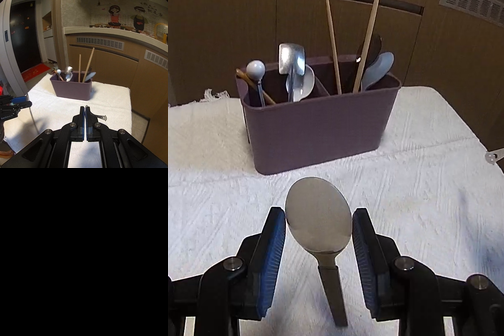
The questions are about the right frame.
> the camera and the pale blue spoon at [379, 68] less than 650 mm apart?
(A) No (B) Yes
(B)
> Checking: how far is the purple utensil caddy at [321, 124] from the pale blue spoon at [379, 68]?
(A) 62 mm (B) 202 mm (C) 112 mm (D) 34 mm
(C)
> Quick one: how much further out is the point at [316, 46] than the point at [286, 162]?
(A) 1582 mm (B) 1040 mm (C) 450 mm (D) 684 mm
(C)
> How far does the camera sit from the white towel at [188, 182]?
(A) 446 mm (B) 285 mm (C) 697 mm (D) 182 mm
(B)
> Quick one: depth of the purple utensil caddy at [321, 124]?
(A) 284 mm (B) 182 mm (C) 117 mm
(A)
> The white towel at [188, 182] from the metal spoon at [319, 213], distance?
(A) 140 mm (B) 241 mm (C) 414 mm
(B)
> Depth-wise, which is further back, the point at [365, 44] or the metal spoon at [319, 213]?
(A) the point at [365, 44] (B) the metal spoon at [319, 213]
(A)
